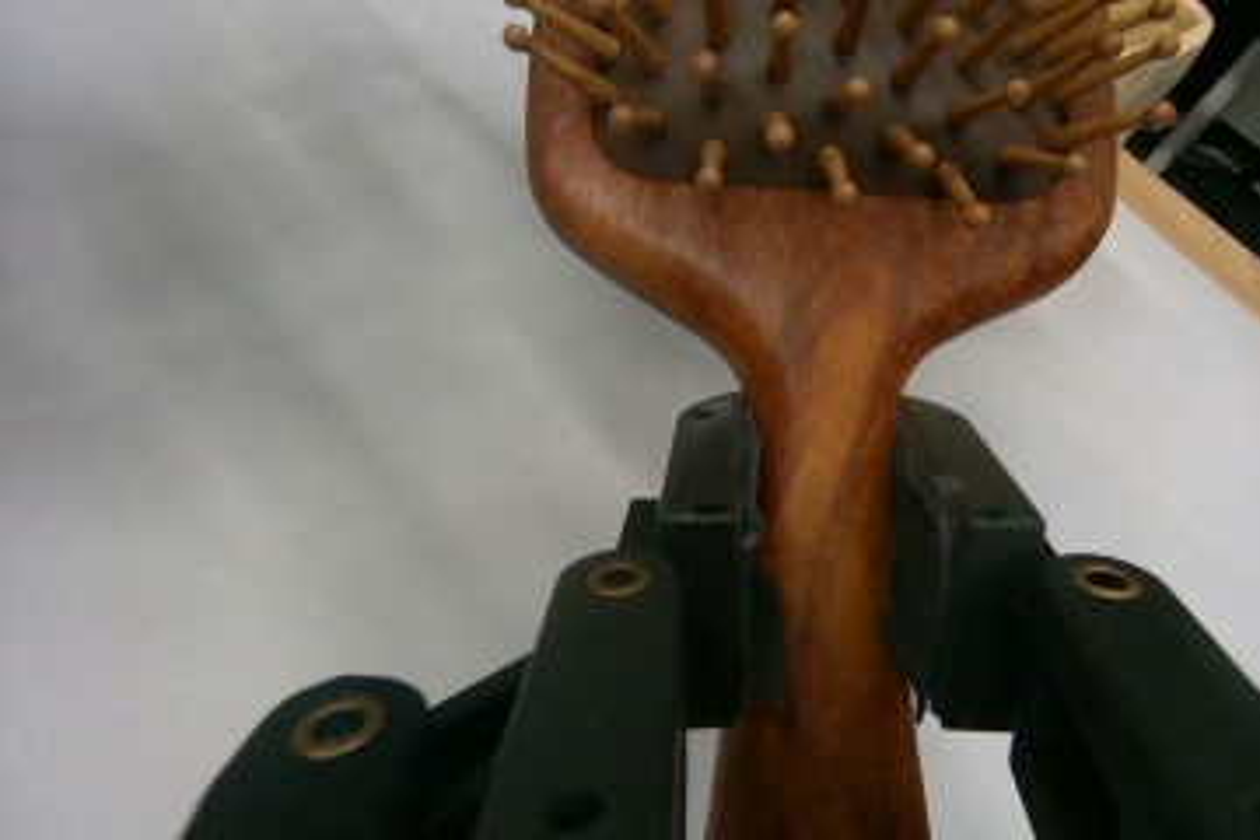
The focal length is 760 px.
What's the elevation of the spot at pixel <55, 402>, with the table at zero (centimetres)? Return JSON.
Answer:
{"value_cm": 0.0}
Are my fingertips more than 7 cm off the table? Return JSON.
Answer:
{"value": true}
